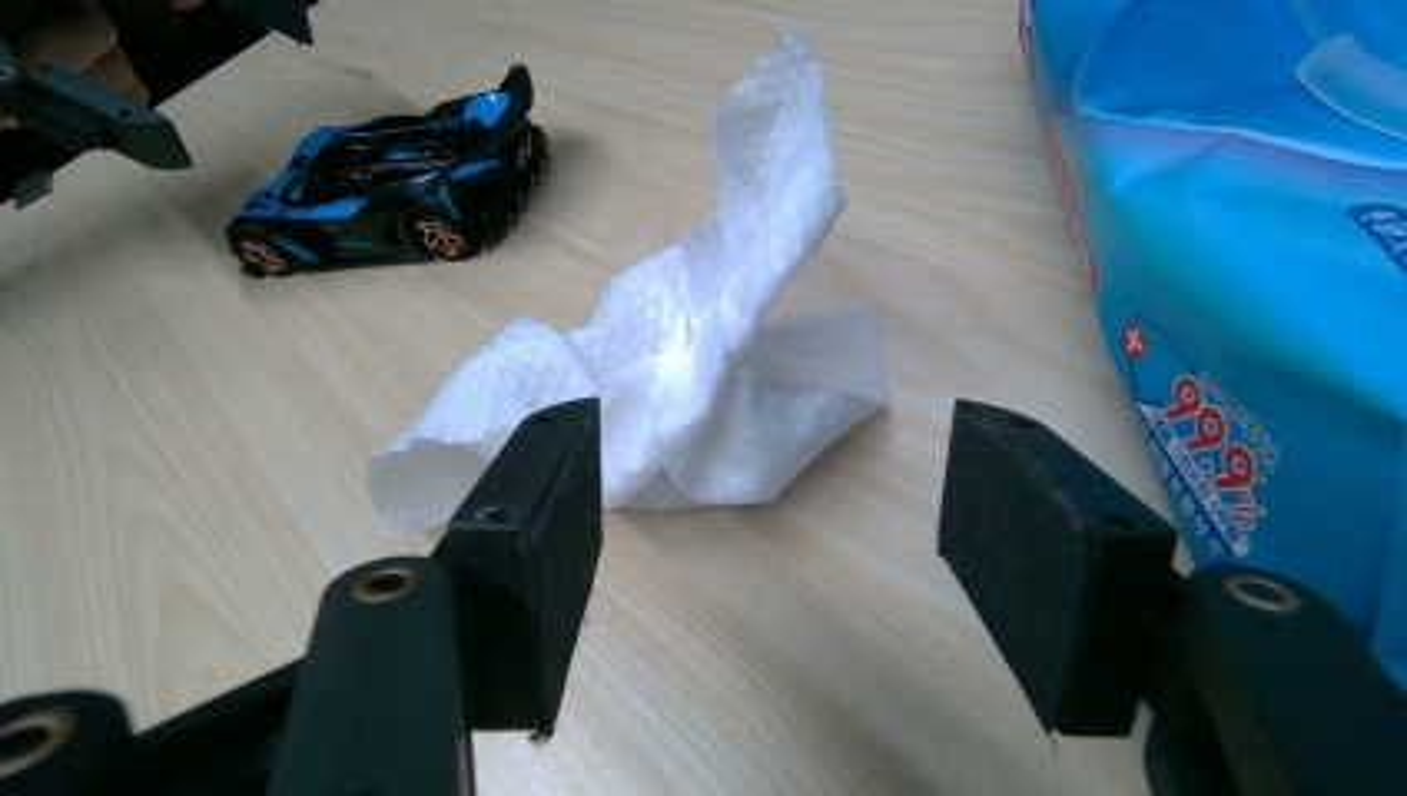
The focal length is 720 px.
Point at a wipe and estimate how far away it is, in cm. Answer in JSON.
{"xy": [695, 366], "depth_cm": 14.2}
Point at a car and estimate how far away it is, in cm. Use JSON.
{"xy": [389, 174], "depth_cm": 25.4}
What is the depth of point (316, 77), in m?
0.43
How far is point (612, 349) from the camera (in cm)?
15.7
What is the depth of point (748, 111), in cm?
13.6
